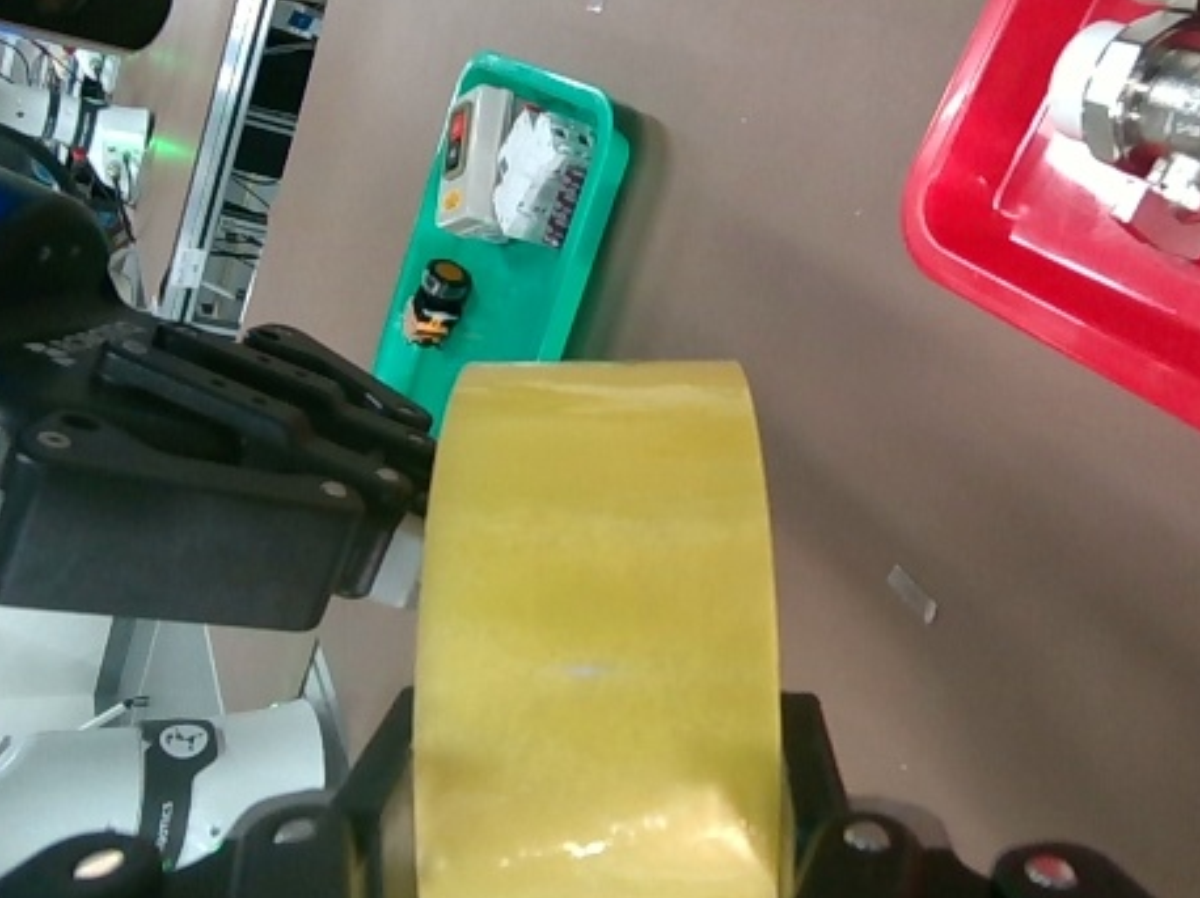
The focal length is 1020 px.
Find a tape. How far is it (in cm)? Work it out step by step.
Location: (598, 687)
Edge pixels: (417, 687), (776, 676)
Apparent size = √((776 - 417)² + (687 - 676)²) = 359 px
Actual size ≈ 4.5 cm
Depth = focal length × actual size / apparent size = 1020 × 4.5 / 359 = 12.8 cm
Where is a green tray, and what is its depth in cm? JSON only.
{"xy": [527, 284], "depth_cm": 70.8}
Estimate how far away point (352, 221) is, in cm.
105.7
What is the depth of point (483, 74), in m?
0.772
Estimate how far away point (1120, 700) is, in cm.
33.8
